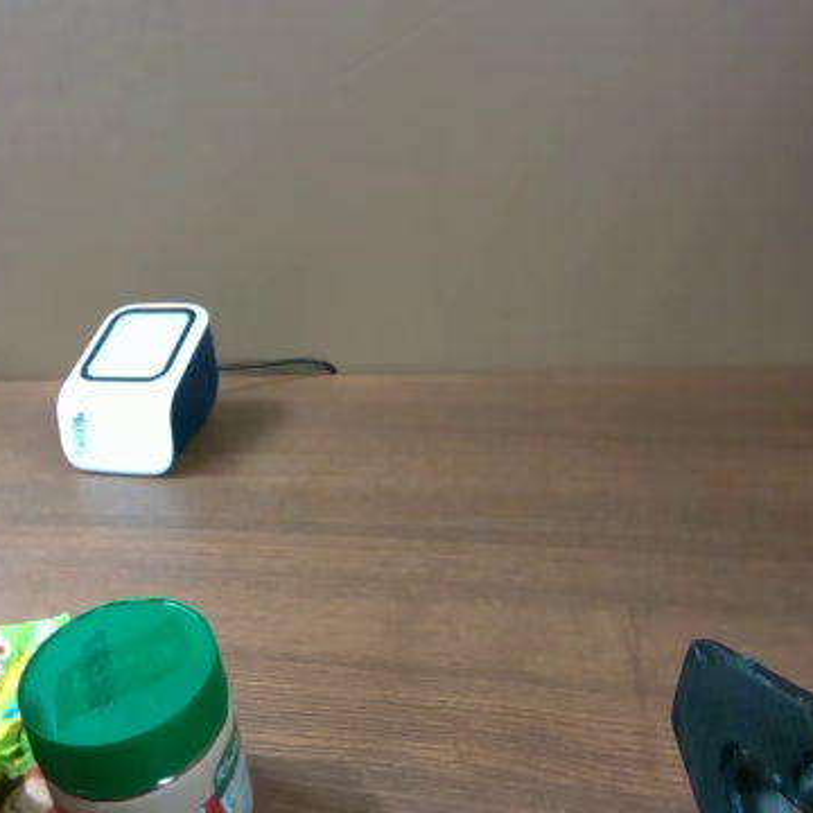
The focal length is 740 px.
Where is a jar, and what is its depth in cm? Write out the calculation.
Position in the image: (127, 710)
Edges: (30, 742), (228, 696)
Size in the image = √((228 - 30)² + (742 - 696)²) = 203 px
True size ≈ 6.0 cm
Depth = focal length · true size / size in the image = 740 · 6.0 / 203 = 21.9 cm
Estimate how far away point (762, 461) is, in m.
0.463
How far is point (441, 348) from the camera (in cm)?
62.9
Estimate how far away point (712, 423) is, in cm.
51.3
